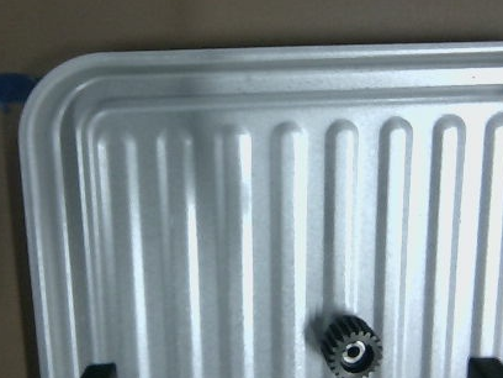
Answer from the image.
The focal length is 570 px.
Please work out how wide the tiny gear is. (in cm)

2.3 centimeters.

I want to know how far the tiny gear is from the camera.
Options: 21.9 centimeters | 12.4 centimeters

21.9 centimeters

